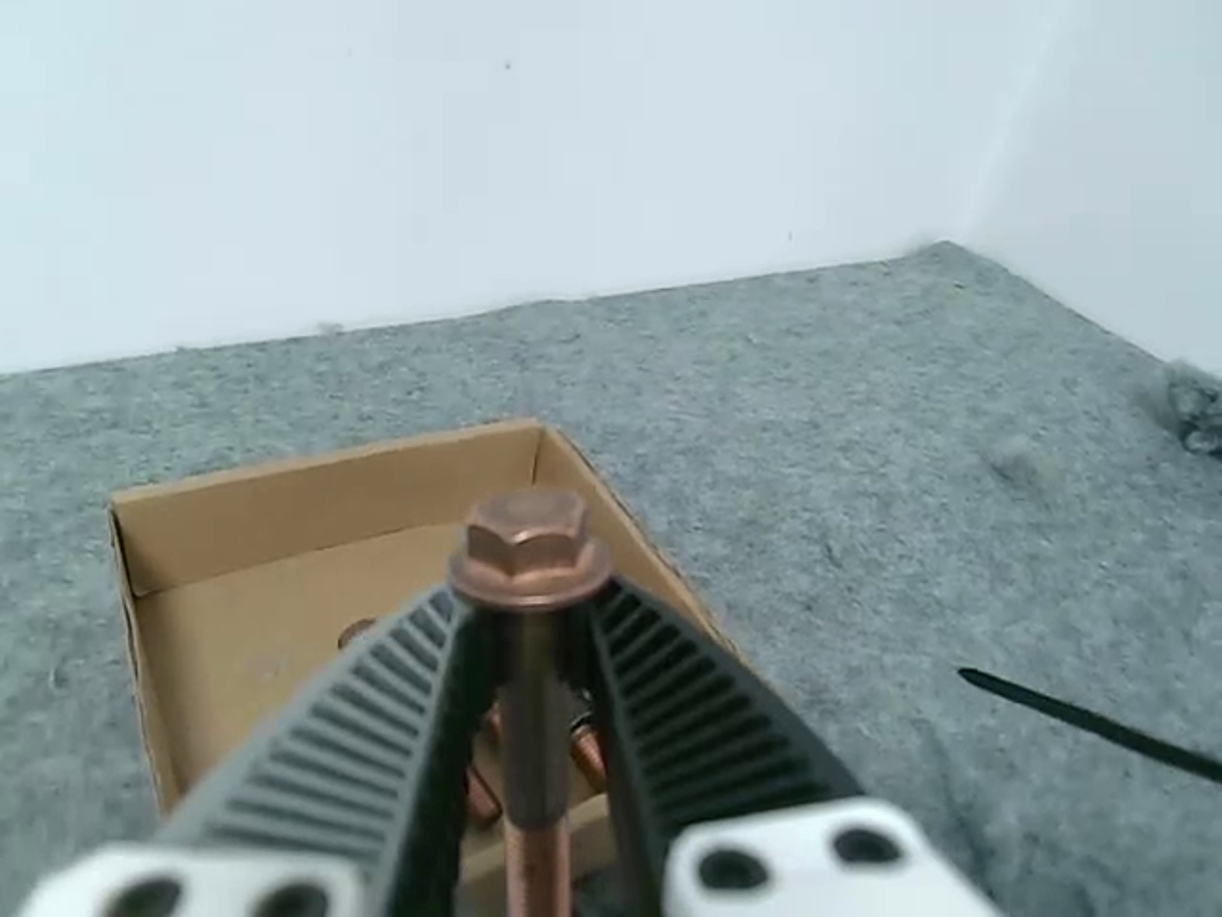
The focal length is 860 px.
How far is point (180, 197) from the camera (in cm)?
36.7
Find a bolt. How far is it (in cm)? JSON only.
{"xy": [531, 553], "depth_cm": 11.0}
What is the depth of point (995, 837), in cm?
27.6
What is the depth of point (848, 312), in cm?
57.8
